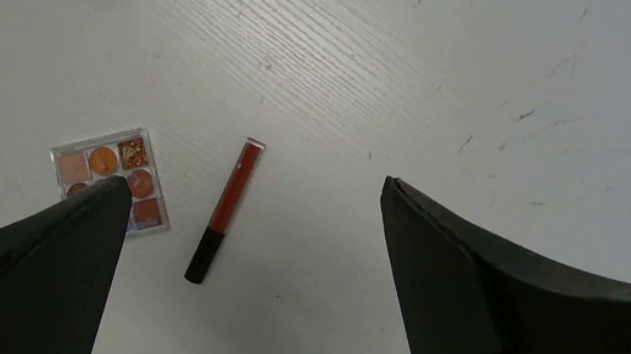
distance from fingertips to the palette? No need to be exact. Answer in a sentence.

Distance is 216 millimeters.

